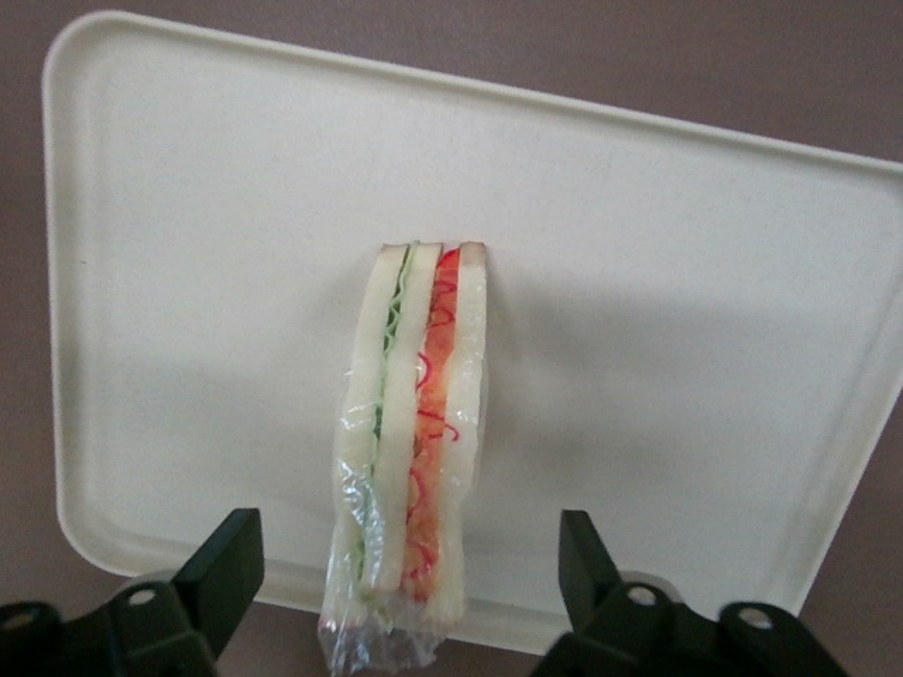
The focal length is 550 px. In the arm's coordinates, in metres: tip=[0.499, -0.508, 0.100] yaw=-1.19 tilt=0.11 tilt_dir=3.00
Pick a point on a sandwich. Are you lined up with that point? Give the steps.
Sandwich: at (416, 422)
Spot straight below the gripper: (422, 484)
Gap right in the image ≈ -0.004 m
Gap up in the image ≈ 0.015 m
Image right, in the arm's axes = (cos(yaw), sin(yaw)) = (cos(-1.19), sin(-1.19)) = (0.372, -0.928)
Image up, in the arm's axes = (-sin(yaw), cos(yaw)) = (0.928, 0.372)
Move = gap right × image right + gap up × image up = -0.004 × (0.372, -0.928) + 0.015 × (0.928, 0.372) = (0.012, 0.009) m
New position = tip + move = (0.499, -0.508) + (0.012, 0.009) = (0.511, -0.499) m
Distance to move = √(0.012² + 0.009²) = 0.015 m
Lined up (within 0.02 m)? 0.015 < 0.02, so yes
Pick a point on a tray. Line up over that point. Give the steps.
Tray: at (679, 281)
Spot straight below the gripper: (422, 484)
Gap right in the image ≈ 0.106 m
Gap up in the image ≈ 0.058 m
Image right, in the arm's axes = (cos(yaw), sin(yaw)) = (cos(-1.19), sin(-1.19)) = (0.372, -0.928)
Image up, in the arm's axes = (-sin(yaw), cos(yaw)) = (0.928, 0.372)
Move = gap right × image right + gap up × image up = 0.106 × (0.372, -0.928) + 0.058 × (0.928, 0.372) = (0.093, -0.077) m
New position = tip + move = (0.499, -0.508) + (0.093, -0.077) = (0.592, -0.585) m
Distance to move = √(0.093² + (-0.077)²) = 0.121 m
Lined up to begin with (within 0.02 m)? 0.121 ≥ 0.02, so no
